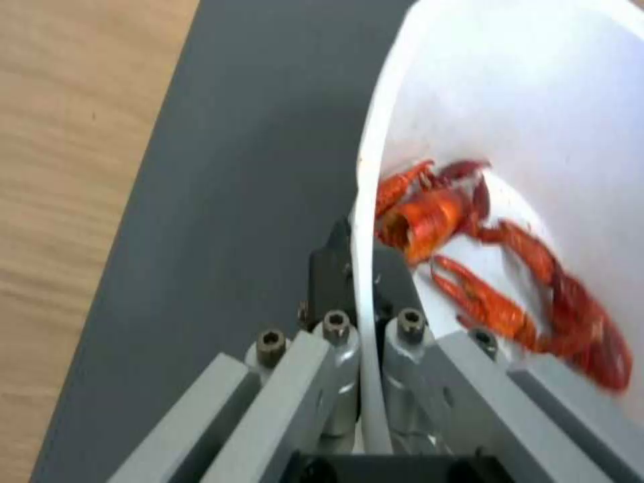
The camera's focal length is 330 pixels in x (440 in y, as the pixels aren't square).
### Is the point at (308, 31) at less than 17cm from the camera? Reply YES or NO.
NO.

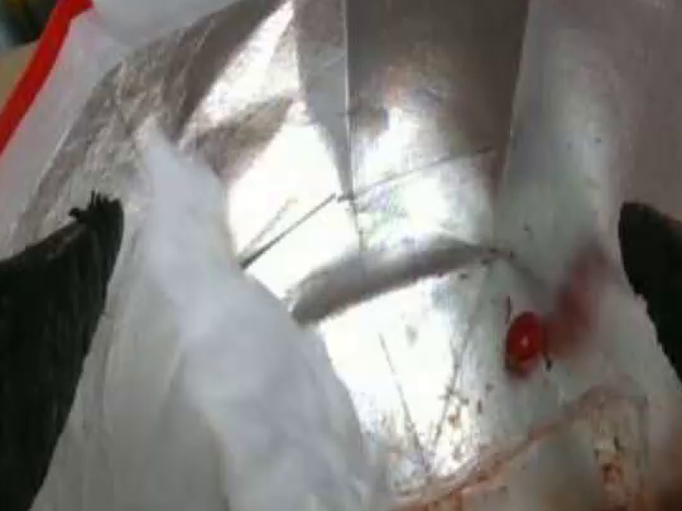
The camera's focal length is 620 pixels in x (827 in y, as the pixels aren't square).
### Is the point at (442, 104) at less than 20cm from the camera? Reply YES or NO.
NO.

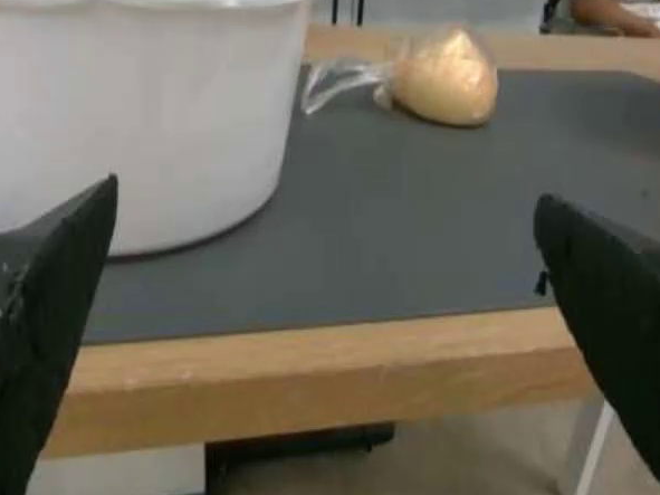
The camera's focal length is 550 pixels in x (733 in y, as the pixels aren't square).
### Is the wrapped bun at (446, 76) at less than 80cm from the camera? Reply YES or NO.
YES.

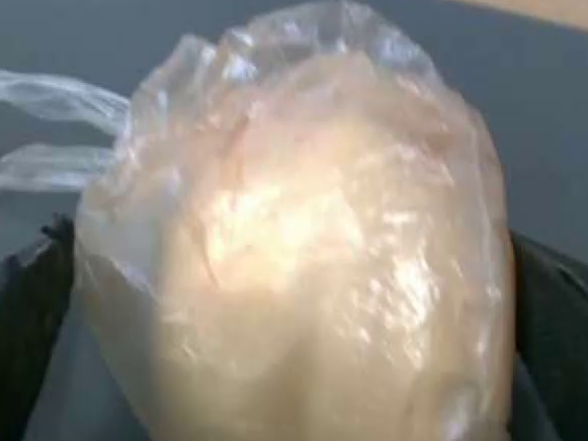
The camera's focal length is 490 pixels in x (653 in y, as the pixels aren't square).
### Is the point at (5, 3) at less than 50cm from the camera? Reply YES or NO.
YES.

